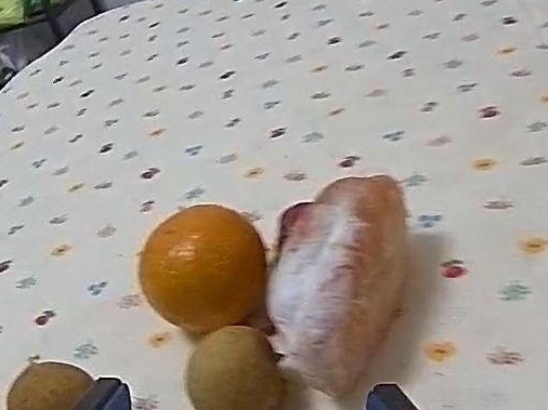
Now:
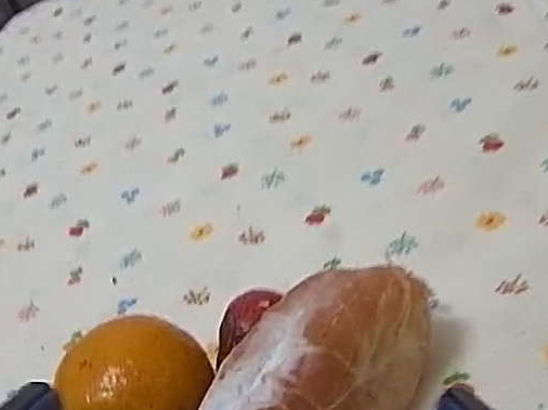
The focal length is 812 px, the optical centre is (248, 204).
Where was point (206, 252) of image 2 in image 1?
[257, 186]
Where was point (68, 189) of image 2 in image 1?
[139, 147]
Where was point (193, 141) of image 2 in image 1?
[246, 112]
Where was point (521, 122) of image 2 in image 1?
[514, 98]
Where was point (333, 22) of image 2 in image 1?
[366, 28]
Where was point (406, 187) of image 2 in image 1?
[419, 142]
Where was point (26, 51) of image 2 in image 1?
[96, 47]
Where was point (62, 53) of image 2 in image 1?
[129, 49]
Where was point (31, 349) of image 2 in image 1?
[109, 257]
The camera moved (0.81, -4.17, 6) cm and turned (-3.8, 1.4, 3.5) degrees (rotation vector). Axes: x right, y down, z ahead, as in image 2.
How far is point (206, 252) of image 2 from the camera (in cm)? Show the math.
Same point in image 1: (257, 186)
Lens distortion: small
Corrected for the turn = (257, 186) rotated by (3.8, -1.4, -3.5) degrees = (234, 132)
Shift in y = 132 - 252 = -120 px
Pixels from centre = 132 - 204 = -72 px
Depth = (focal length · move down - pixels from centre · move ahead) / shift = (812 · (-4.17) - (-72) · 6) / (-120) = (-3386.04 - (-432)) / (-120) = -2954.04 / (-120) = 24.6 cm
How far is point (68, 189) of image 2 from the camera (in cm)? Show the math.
Same point in image 1: (139, 147)
Lens distortion: small
Corrected for the turn = (139, 147) rotated by (3.8, -1.4, -3.5) degrees = (113, 100)
Shift in y = 100 - 189 = -89 px
Pixels from centre = 100 - 204 = -104 px
Depth = (focal length · move down - pixels from centre · move ahead) / shift = (812 · (-4.17) - (-104) · 6) / (-89) = (-3386.04 - (-624)) / (-89) = -2762.04 / (-89) = 31.0 cm
